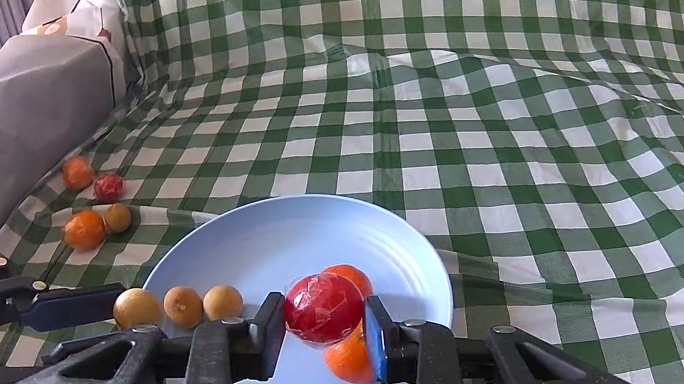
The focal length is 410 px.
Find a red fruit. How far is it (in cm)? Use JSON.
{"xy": [324, 305], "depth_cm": 12.9}
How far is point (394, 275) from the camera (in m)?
0.259
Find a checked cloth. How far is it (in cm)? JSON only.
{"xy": [513, 49], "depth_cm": 50.8}
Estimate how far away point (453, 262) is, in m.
0.268
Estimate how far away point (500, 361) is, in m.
0.076
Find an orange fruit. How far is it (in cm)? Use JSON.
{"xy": [84, 230], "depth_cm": 31.3}
